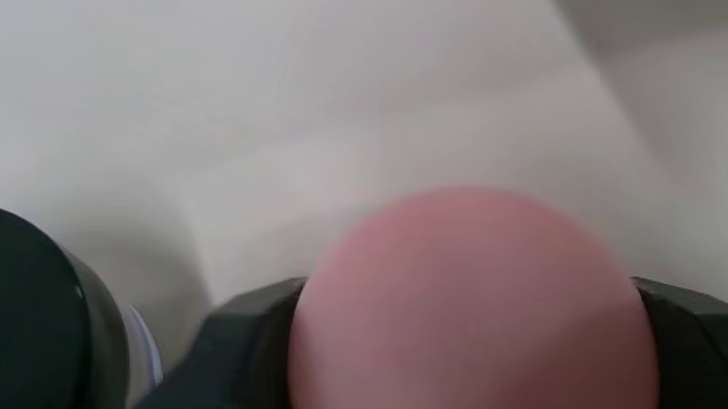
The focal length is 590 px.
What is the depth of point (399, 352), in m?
0.08
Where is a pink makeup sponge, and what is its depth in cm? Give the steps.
Pixel: (472, 377)
Edges: (290, 372), (656, 372)
Apparent size = 656 − 290 = 366 px
Real size ≈ 5.3 cm
Distance = focal length × real size / apparent size = 590 × 5.3 / 366 = 8.5 cm
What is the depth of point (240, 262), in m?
0.10
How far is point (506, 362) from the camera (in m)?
0.08
